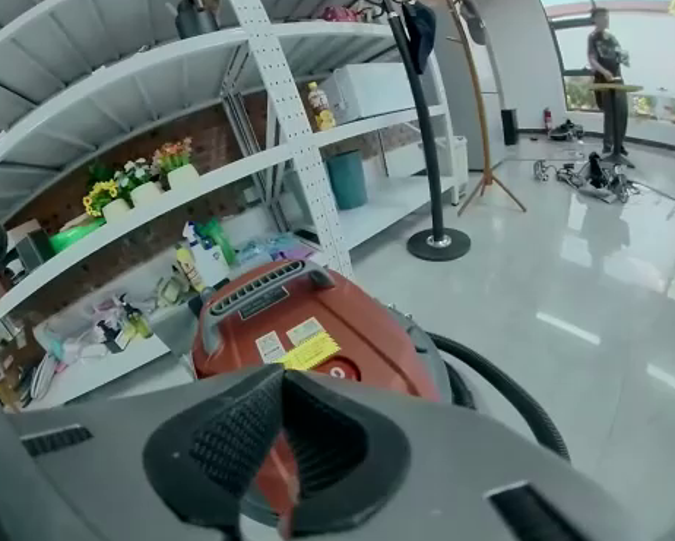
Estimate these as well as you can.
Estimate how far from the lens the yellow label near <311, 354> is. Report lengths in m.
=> The yellow label near <311, 354> has a depth from the camera of 0.173 m.
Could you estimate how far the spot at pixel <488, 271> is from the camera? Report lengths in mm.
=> The spot at pixel <488, 271> is at a depth of 809 mm.
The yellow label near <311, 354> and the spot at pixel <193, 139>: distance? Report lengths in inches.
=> The yellow label near <311, 354> and the spot at pixel <193, 139> sit about 51.9 in from each other.
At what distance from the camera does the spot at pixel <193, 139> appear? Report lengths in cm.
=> The spot at pixel <193, 139> is at a depth of 92.1 cm.
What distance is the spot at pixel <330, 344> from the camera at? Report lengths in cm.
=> The spot at pixel <330, 344> lies at roughly 17.9 cm from the camera.
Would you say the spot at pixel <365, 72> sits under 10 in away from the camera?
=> no
